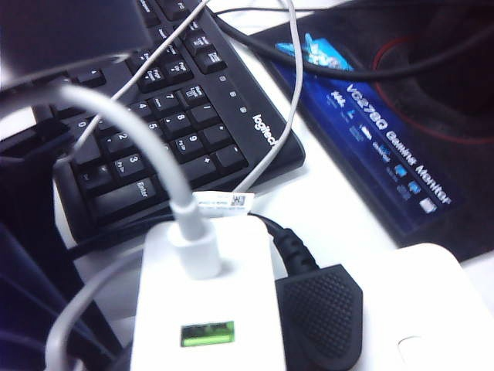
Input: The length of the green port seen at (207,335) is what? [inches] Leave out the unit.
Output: 0.5
